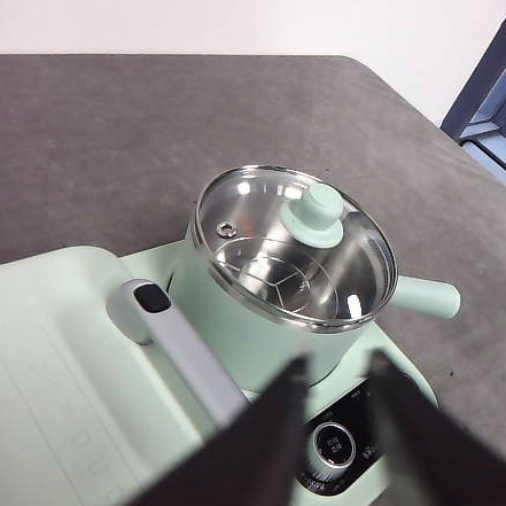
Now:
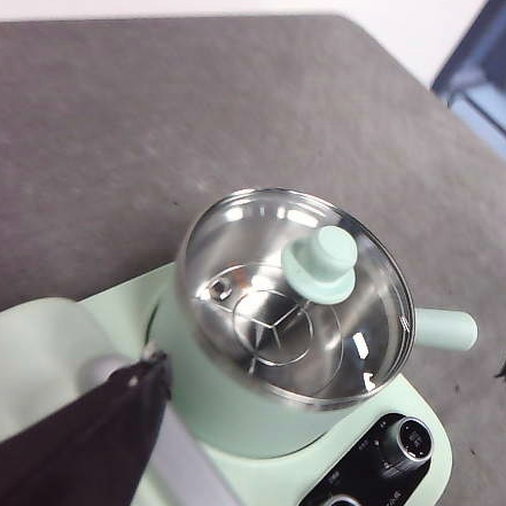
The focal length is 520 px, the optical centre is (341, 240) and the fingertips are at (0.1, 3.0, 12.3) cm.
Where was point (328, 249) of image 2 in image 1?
[317, 197]
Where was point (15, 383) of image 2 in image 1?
[58, 301]
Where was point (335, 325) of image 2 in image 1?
[327, 281]
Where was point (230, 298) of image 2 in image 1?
[239, 259]
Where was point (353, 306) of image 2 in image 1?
[344, 261]
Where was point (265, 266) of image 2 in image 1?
[268, 240]
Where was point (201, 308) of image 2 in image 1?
[212, 251]
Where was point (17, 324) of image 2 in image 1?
[60, 260]
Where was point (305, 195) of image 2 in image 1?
[302, 175]
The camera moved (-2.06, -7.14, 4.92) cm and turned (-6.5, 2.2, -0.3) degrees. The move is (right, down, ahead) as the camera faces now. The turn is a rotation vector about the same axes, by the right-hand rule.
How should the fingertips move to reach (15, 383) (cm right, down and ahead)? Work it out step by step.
In image 1: (58, 301)
Lens distortion: small
Corrected for the turn = (58, 301) rotated by (6.5, -2.2, 0.3) degrees = (33, 241)
Parallax in y = 241 - 383 = -142 px
Pixels from centre = 241 - 240 = 1 px
Depth = (focal length × move down - pixels from centre × move ahead) / parallax = (520 × (-7.14) - 1 × 4.92) / (-142) = (-3712.8 - 4.92) / (-142) = -3717.72 / (-142) = 26.2 cm
Right of the camera ≈ -16.3 cm
Down from the camera ≈ 7.2 cm
From the fingertips = (right, down, depth) - fingertips = (-16.3, 7.2, 26.2) - (0.1, 3.0, 12.3) = (-16.4, 4.2, 13.9) cm
Between the fingers? no
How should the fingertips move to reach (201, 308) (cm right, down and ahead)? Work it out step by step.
In image 1: (212, 251)
Lens distortion: small
Corrected for the turn = (212, 251) rotated by (6.5, -2.2, 0.3) degrees = (190, 191)
Parallax in y = 191 - 308 = -117 px
Pixels from centre = 191 - 240 = -49 px
Depth = (focal length × move down - pixels from centre × move ahead) / parallax = (520 × (-7.14) - (-49) × 4.92) / (-117) = (-3712.8 - (-241.08)) / (-117) = -3471.72 / (-117) = 29.7 cm
Right of the camera = (x - centre x) × depth / focal length = (201 - 341) × 29.7 / 520 = -8.0 cm
Down from the camera = (y - centre y) × depth / focal length = (308 - 240) × 29.7 / 520 = 3.9 cm
From the fingertips = (right, down, depth) - fingertips = (-8.0, 3.9, 29.7) - (0.1, 3.0, 12.3) = (-8.1, 0.9, 17.4) cm
Between the fingers? no
